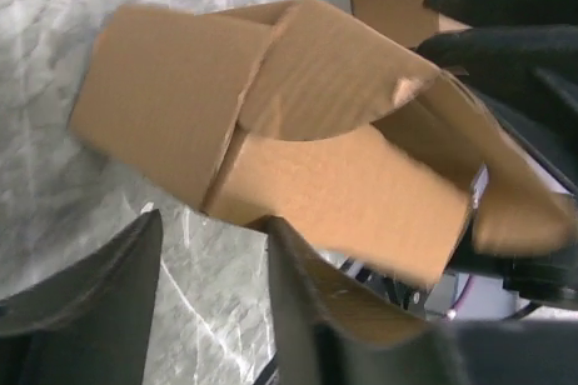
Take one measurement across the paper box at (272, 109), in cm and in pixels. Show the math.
Real size ~ 18.1 cm
Opposite edges: (94, 52), (574, 208)
Apparent size = sqrt((574 - 94)**2 + (208 - 52)**2) = 505 px
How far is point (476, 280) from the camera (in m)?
0.534
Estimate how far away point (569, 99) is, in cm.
14.9
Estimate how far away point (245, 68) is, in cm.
13.7
